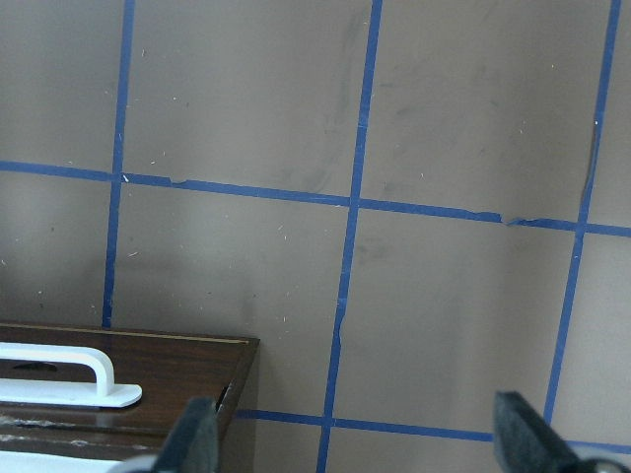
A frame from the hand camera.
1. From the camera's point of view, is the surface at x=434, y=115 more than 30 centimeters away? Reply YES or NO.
YES
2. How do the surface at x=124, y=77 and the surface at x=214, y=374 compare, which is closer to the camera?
the surface at x=214, y=374
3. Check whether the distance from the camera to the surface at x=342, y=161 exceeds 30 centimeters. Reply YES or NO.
YES
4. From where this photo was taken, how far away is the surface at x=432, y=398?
around 49.4 centimeters
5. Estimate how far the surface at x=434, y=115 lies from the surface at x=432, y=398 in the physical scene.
around 29.8 centimeters
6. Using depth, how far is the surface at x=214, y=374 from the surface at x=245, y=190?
around 18.3 centimeters
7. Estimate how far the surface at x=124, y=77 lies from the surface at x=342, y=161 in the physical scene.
around 23.2 centimeters
